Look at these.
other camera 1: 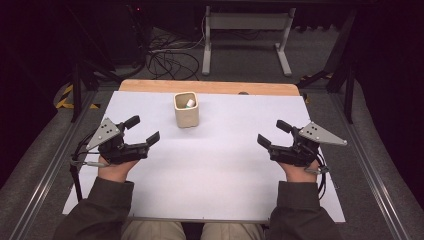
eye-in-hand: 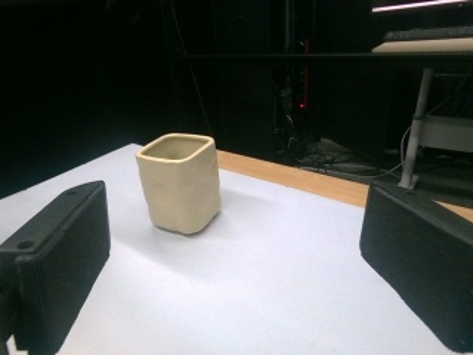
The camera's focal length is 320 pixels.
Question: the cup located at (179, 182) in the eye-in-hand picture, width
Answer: 9.5 centimeters

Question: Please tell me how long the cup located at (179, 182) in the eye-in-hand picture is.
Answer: 13.9 centimeters

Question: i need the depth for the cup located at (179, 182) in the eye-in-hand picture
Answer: 36.9 centimeters

